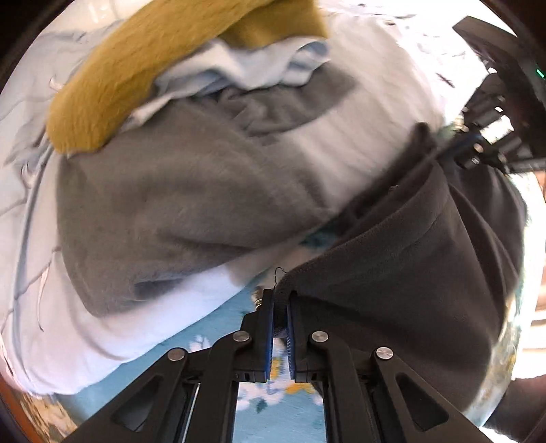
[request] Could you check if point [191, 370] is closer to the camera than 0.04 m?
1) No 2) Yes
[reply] 1)
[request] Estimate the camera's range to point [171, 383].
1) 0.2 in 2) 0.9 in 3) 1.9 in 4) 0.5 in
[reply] 3)
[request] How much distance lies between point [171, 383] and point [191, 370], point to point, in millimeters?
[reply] 11 mm
